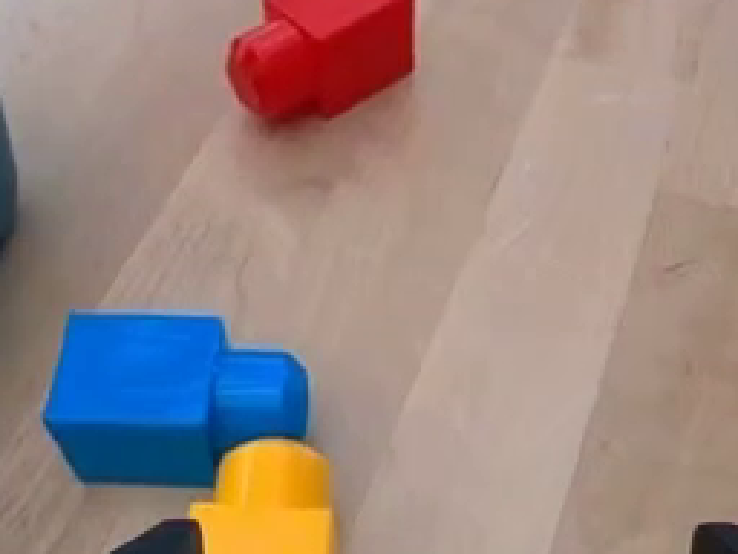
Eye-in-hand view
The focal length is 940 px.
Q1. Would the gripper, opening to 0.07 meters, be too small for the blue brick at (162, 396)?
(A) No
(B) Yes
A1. A

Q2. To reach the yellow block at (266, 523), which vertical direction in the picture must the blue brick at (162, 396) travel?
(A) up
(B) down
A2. B

